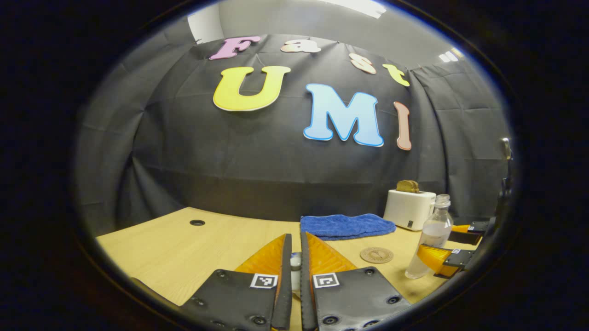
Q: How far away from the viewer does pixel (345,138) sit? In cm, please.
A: around 60.4 centimetres
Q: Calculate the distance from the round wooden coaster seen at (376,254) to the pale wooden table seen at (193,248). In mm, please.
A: around 492 millimetres
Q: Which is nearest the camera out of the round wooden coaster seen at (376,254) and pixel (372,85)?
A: the round wooden coaster seen at (376,254)
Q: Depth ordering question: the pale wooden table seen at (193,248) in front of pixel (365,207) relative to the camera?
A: yes
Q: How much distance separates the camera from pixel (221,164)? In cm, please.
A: around 56.0 centimetres
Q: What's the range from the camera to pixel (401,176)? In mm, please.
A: around 623 millimetres
